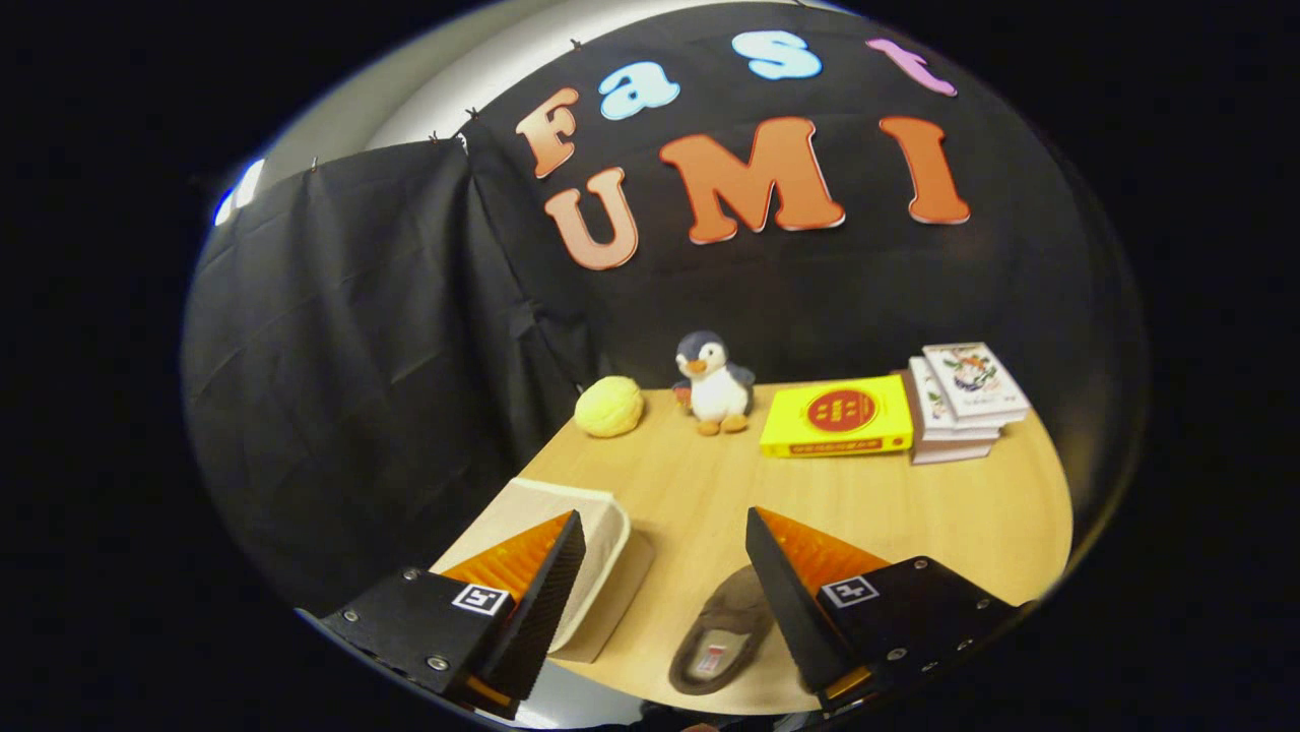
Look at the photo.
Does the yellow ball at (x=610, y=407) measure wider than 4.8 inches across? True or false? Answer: true
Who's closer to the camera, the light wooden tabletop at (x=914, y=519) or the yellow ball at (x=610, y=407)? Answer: the light wooden tabletop
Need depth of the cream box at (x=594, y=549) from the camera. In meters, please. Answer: approximately 0.310 meters
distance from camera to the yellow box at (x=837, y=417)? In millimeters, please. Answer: approximately 528 millimeters
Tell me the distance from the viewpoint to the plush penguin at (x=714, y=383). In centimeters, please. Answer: approximately 67.7 centimeters
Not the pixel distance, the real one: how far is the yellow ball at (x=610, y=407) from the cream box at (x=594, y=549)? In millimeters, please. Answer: approximately 471 millimeters
